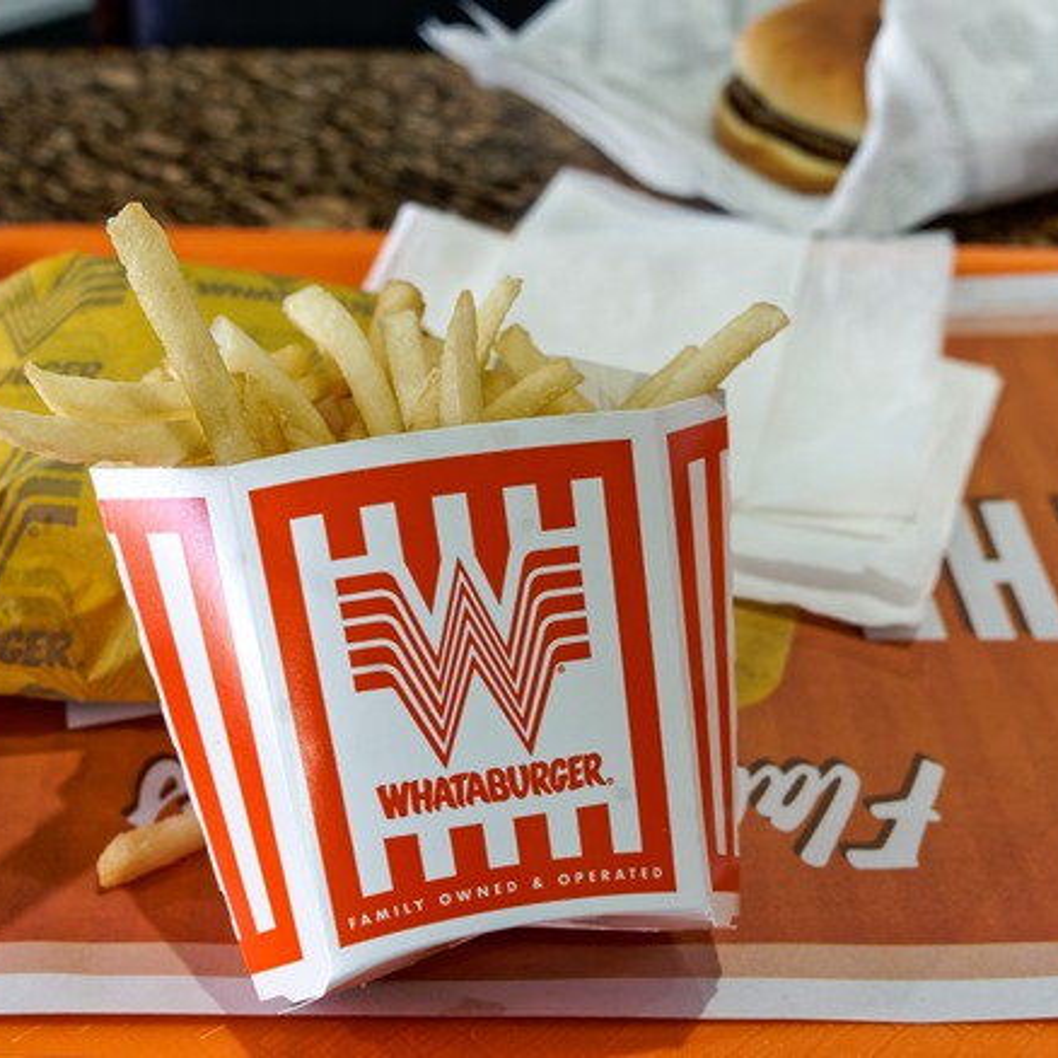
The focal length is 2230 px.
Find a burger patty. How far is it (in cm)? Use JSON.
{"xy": [786, 126], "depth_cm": 66.8}
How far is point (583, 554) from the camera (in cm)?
40.0
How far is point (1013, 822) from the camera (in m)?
0.460
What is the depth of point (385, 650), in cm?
39.5
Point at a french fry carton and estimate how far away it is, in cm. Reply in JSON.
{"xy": [445, 682], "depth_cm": 39.7}
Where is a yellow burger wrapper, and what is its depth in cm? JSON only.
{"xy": [3, 515], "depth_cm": 47.4}
